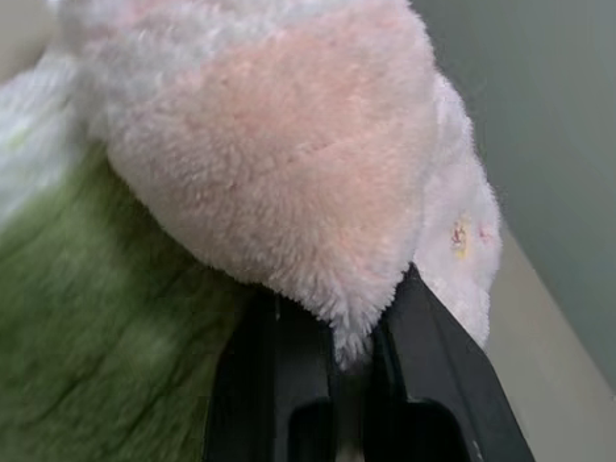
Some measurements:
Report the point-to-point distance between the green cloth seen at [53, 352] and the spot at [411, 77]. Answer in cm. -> 6.8
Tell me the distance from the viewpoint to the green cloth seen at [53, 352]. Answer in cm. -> 7.7
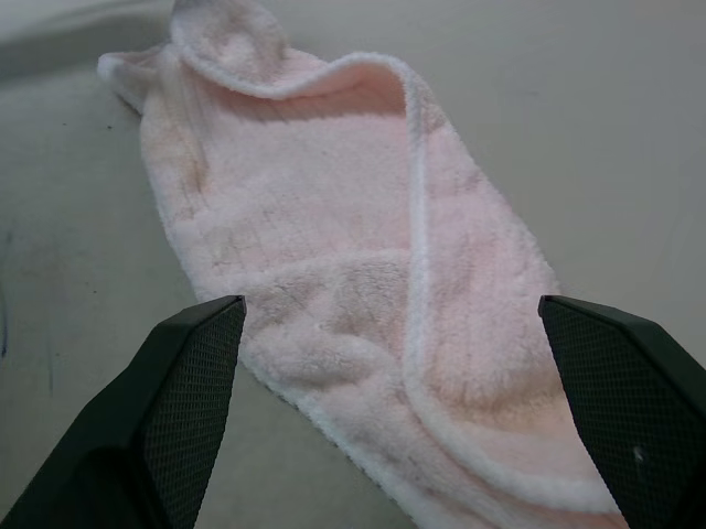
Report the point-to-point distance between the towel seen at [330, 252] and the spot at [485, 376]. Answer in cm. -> 8.0
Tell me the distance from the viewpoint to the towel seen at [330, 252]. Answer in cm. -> 18.6
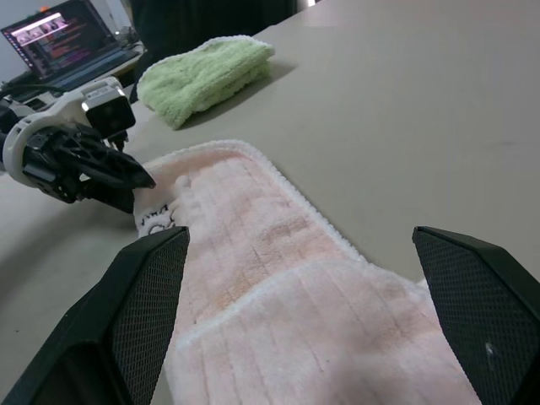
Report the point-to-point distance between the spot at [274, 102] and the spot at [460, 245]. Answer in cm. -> 33.2
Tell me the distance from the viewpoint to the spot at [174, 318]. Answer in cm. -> 8.8
